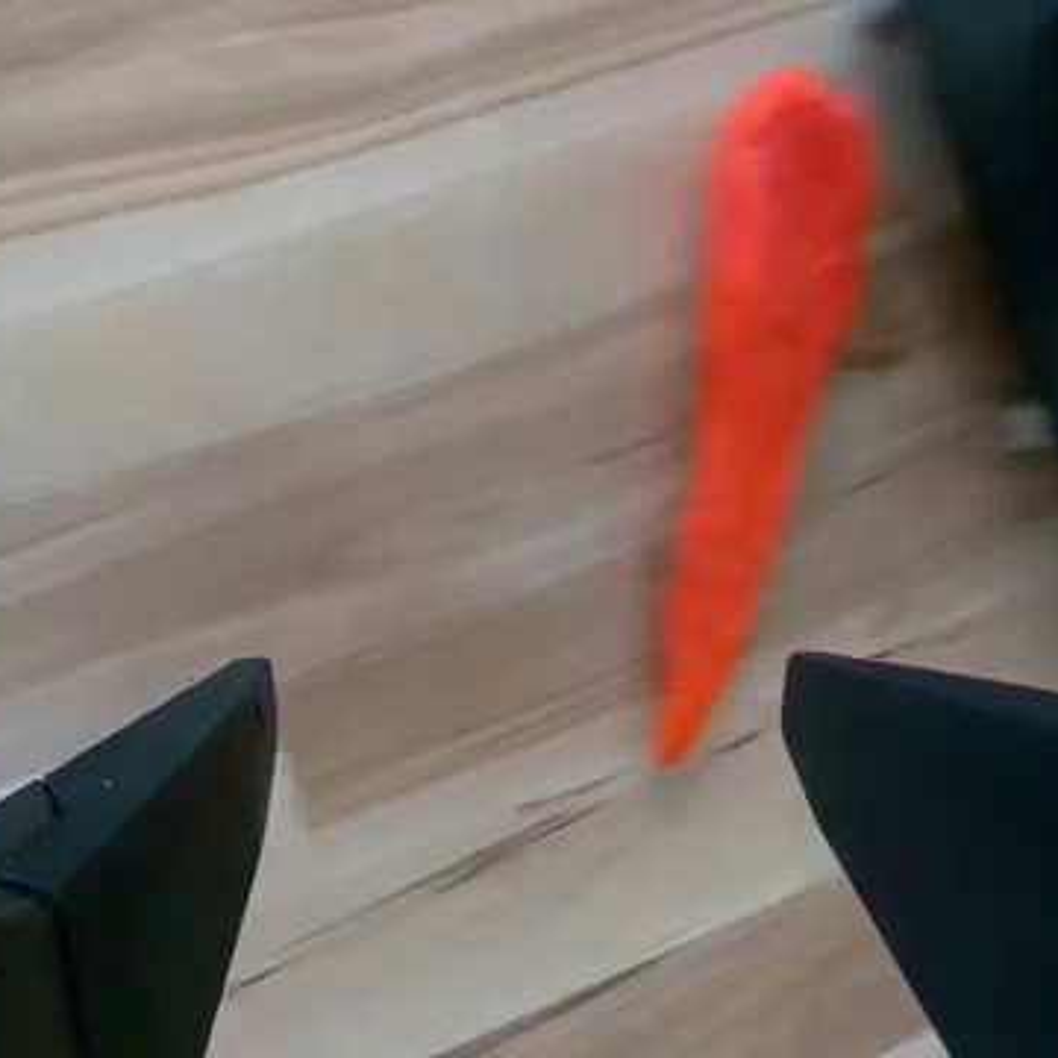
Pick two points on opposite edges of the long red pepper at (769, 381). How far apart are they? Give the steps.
Actual size ≈ 12.6 cm
Endpoints: (744, 640), (799, 73)
Size in pixels = √((799 - 744)² + (640 - 73)²) = 570 px
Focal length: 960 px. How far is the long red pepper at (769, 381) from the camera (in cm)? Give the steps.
Depth = focal length × actual size / size in pixels = 960 × 12.6 / 570 = 21.2 cm
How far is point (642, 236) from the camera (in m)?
0.226
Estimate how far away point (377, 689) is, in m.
0.212
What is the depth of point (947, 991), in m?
0.081
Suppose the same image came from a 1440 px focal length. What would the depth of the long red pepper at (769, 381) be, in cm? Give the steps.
Depth = focal length × actual size / size in pixels = 1440 × 12.6 / 570 = 31.8 cm
